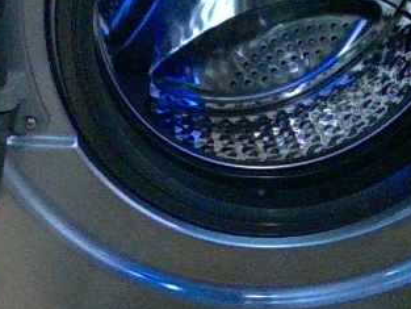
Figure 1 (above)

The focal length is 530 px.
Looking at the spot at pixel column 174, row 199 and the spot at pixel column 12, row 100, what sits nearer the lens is the spot at pixel column 12, row 100.
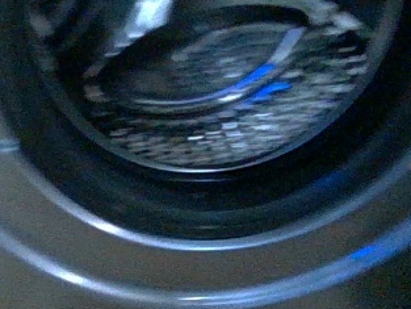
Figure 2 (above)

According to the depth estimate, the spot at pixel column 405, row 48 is 46.7 cm from the camera.
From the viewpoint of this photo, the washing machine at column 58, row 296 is 50.4 cm away.
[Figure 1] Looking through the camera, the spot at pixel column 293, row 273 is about 52.1 cm away.
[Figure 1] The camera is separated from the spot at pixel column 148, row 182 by 47.2 cm.
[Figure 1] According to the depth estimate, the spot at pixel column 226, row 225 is 50.1 cm from the camera.
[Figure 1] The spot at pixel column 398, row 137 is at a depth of 51.8 cm.
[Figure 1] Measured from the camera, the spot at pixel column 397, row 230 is 50.1 cm away.
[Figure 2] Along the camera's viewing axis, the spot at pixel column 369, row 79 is 51.2 cm out.
